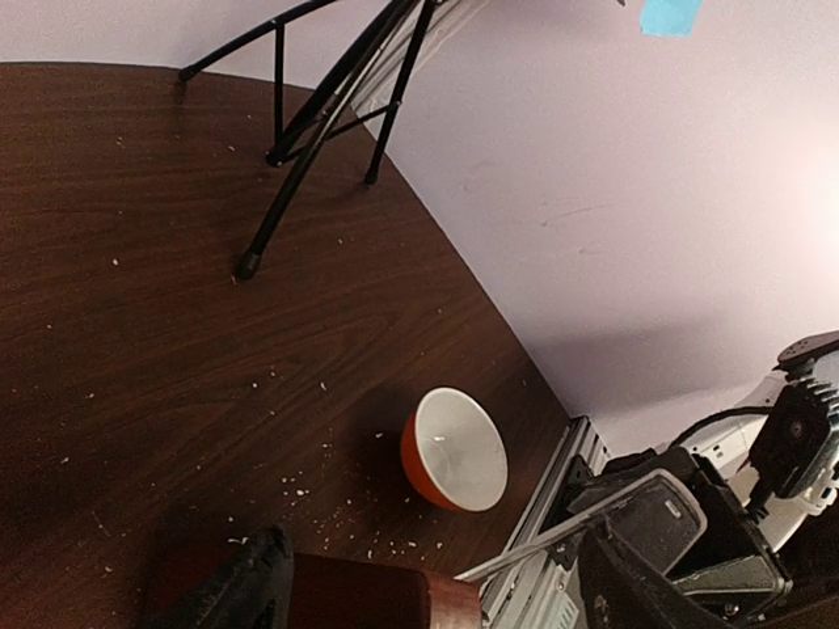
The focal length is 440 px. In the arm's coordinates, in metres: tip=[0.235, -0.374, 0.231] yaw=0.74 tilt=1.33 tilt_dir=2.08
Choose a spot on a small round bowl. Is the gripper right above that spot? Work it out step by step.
Small round bowl: at (452, 446)
Going straight down, the gripper lands at: (322, 581)
Error right in the image ≈ 0.198 m
Error up in the image ≈ 0.193 m
Image right, in the arm's axes = (cos(yaw), sin(yaw)) = (cos(0.74), sin(0.74)) = (0.738, 0.674)
Image up, in the arm's axes = (-sin(yaw), cos(yaw)) = (-0.674, 0.738)
Move = error right * image right + error up * image up = 0.198 * (0.738, 0.674) + 0.193 * (-0.674, 0.738) = (0.016, 0.276) m
Target = tip + move = (0.235, -0.374) + (0.016, 0.276) = (0.251, -0.098) m
Length of the move = sqrt(0.016^2 + 0.276^2) = 0.276 m
Lined up (within 0.02 m)? 0.276 >= 0.02, so no
